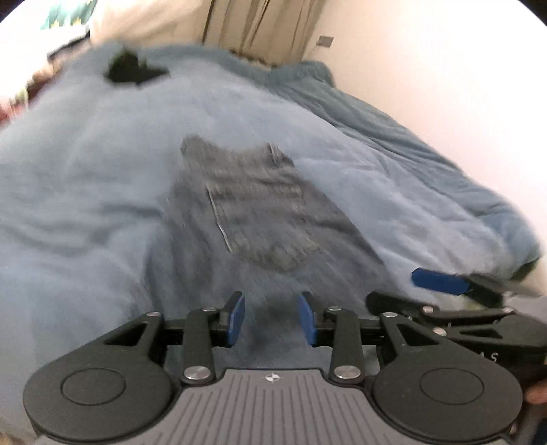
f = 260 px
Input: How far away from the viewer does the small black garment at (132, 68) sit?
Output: The camera is 79.5 cm from the small black garment at (132, 68).
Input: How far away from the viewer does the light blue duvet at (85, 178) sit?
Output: The camera is 28.5 cm from the light blue duvet at (85, 178).
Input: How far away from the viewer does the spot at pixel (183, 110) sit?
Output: The camera is 51.1 cm from the spot at pixel (183, 110).
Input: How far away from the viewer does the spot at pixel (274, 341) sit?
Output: The camera is 20.0 cm from the spot at pixel (274, 341).
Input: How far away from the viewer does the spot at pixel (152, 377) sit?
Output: The camera is 5.4 cm from the spot at pixel (152, 377).
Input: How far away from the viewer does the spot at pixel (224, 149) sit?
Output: The camera is 37.8 cm from the spot at pixel (224, 149).
